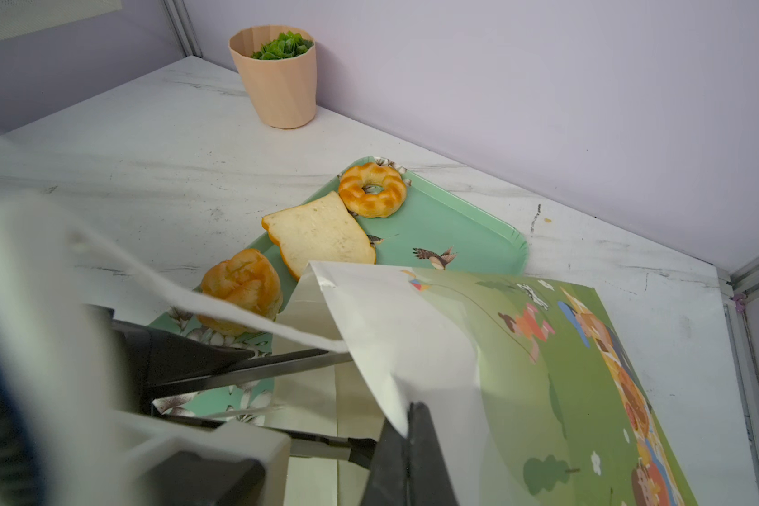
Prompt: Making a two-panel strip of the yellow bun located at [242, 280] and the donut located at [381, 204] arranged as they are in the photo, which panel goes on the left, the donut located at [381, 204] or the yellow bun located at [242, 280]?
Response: The yellow bun.

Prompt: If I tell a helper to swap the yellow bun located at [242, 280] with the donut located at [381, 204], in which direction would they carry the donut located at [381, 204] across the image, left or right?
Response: Left.

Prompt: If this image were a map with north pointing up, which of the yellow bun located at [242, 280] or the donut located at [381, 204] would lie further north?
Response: The donut.

